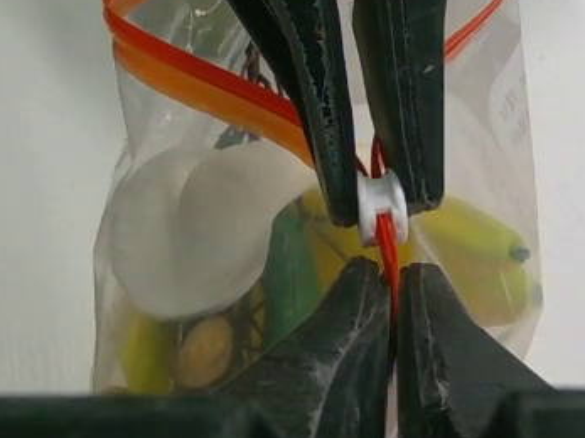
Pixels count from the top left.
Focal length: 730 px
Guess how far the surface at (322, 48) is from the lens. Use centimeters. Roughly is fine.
About 13 cm
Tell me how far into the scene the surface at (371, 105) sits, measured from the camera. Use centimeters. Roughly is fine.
About 15 cm
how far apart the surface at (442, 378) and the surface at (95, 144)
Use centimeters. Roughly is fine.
About 39 cm
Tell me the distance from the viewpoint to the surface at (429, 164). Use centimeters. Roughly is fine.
About 14 cm
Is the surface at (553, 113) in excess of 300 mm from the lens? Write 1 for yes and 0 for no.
1
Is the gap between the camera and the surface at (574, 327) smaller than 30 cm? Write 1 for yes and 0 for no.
0
